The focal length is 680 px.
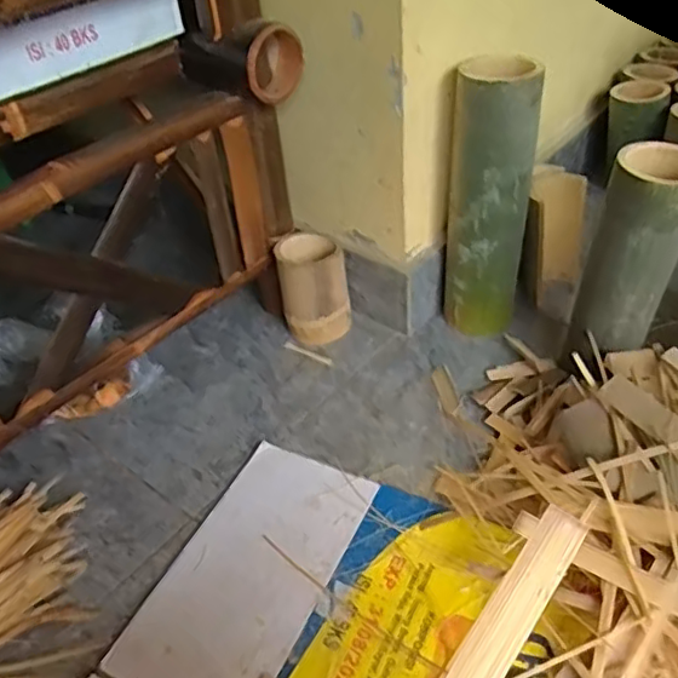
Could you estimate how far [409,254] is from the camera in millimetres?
847

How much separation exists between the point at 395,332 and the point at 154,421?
1.082 feet

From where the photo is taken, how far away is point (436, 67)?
73.5cm

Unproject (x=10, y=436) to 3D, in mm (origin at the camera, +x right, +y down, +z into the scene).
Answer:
(-330, 98, 682)

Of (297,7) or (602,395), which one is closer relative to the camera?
(602,395)

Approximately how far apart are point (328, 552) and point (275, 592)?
2.45 inches

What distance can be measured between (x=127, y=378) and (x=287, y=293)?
22.3 cm

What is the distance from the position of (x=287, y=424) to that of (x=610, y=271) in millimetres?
386

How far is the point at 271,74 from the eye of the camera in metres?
0.761

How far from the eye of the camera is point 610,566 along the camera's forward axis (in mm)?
564

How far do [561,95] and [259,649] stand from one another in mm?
896

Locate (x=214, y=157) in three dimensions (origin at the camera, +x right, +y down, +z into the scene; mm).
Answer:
(-136, -199, 743)

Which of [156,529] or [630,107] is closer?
[156,529]

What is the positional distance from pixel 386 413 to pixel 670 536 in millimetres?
337

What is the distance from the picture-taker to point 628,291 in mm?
689

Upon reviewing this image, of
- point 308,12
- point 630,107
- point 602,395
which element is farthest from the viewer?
point 630,107

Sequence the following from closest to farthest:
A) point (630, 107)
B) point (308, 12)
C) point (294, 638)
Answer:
point (294, 638) < point (308, 12) < point (630, 107)

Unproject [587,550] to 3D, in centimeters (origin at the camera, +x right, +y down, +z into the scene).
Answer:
(21.3, 18.1, 58.0)

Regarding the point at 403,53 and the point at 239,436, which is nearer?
the point at 403,53

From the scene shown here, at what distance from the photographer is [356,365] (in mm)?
860

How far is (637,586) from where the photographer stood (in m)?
0.544

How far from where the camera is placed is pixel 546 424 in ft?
2.398

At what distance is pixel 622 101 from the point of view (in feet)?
3.446
